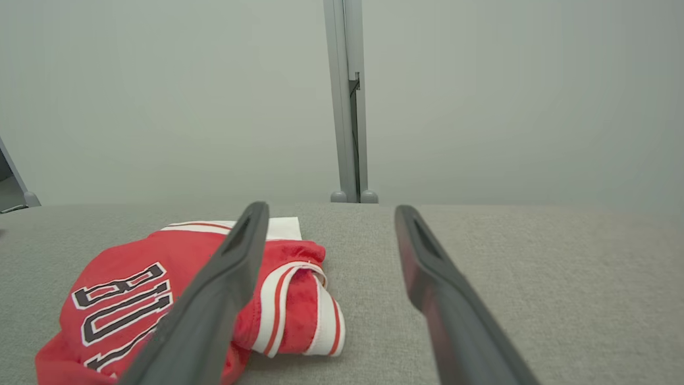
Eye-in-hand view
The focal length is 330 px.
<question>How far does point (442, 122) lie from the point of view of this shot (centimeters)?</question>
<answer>63.2 centimeters</answer>
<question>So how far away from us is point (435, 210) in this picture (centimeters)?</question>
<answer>42.0 centimeters</answer>
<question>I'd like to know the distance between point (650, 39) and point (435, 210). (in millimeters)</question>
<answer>476 millimeters</answer>
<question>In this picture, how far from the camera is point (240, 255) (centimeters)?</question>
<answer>8.1 centimeters</answer>
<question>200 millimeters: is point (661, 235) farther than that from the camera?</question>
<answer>yes</answer>
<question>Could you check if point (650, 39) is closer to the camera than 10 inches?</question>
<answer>no</answer>
